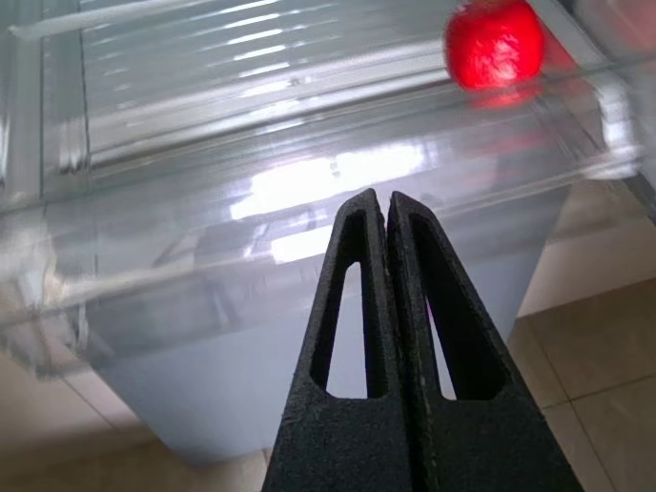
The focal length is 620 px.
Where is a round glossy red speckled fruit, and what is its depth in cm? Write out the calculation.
Pixel: (493, 32)
Opposite edges: (444, 49), (543, 31)
Apparent size = sqrt((543 - 444)^2 + (49 - 31)^2) = 101 px
Actual size: about 7.9 cm
Distance = focal length * actual size / apparent size = 620 * 7.9 / 101 = 48.5 cm
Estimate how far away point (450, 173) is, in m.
0.393
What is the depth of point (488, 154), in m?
0.390
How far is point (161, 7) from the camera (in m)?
0.567
